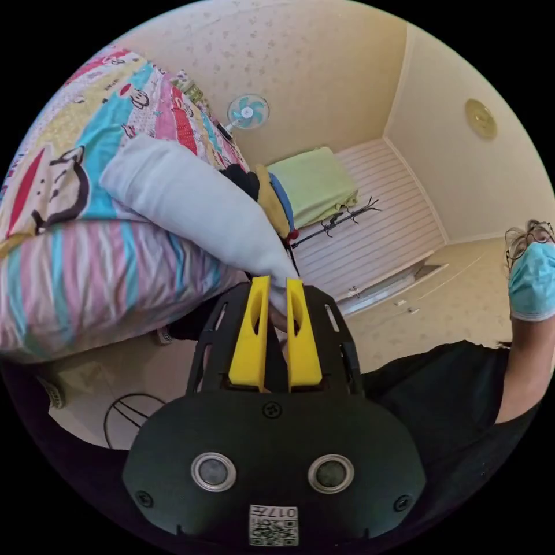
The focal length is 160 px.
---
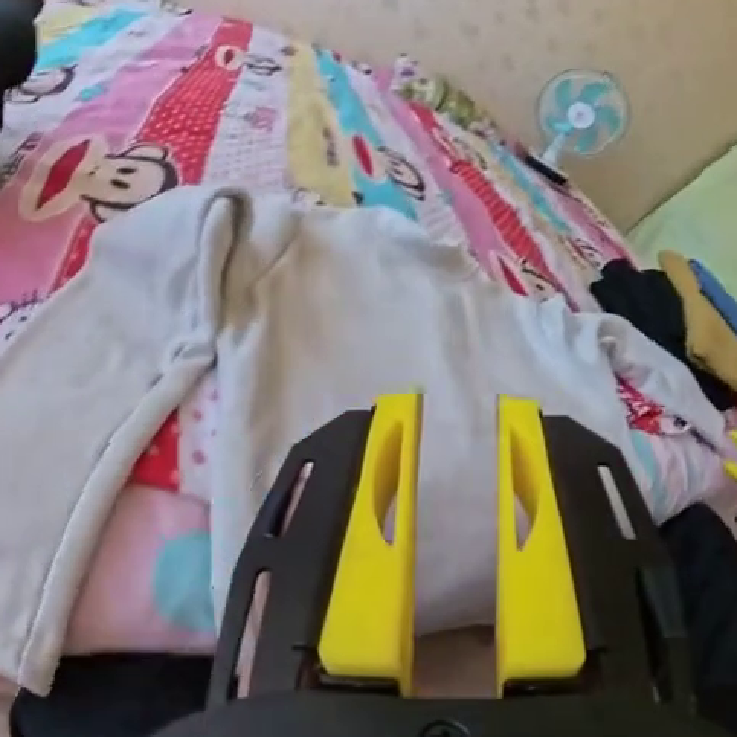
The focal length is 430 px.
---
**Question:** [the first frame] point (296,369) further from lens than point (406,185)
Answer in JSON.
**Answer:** {"estimate": false}

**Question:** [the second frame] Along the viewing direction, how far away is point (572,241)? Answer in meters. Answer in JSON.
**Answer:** {"estimate_m": 1.16}

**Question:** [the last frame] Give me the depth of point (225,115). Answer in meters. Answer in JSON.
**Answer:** {"estimate_m": 0.70}

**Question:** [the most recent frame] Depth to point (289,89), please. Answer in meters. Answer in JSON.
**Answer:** {"estimate_m": 0.93}

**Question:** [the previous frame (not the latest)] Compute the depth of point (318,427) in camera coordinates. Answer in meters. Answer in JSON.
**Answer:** {"estimate_m": 0.04}

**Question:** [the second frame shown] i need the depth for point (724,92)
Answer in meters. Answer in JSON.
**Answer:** {"estimate_m": 1.67}

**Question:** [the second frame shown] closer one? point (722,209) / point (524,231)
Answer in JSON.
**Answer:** {"estimate": "point (524,231)"}

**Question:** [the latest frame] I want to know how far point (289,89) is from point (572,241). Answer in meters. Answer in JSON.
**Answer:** {"estimate_m": 0.89}

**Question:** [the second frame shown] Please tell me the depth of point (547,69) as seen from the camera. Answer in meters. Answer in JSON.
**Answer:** {"estimate_m": 1.64}

